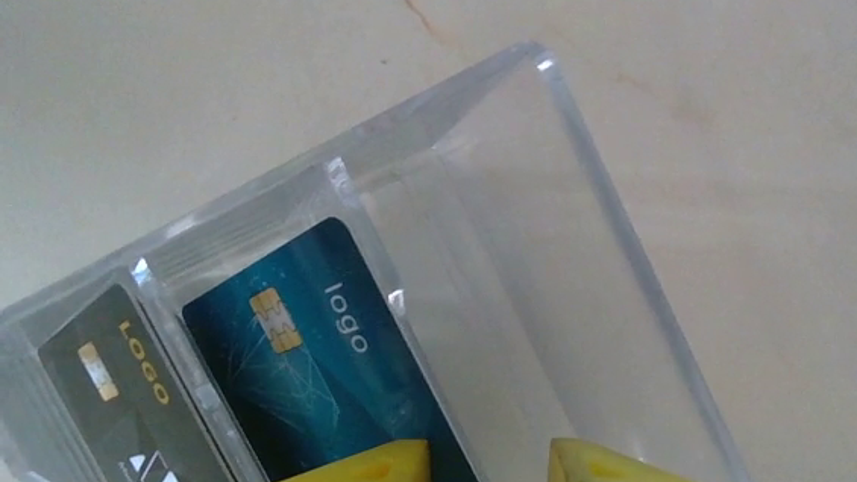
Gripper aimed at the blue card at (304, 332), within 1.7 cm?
no

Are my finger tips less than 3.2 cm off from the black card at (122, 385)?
no

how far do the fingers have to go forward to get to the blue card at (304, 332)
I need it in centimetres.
approx. 0.5 cm

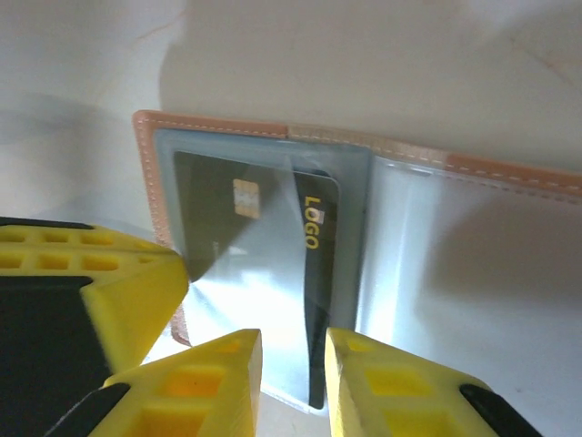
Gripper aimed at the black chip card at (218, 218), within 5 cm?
yes

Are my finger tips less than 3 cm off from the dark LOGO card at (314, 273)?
yes

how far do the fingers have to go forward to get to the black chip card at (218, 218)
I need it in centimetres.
approx. 2.9 cm

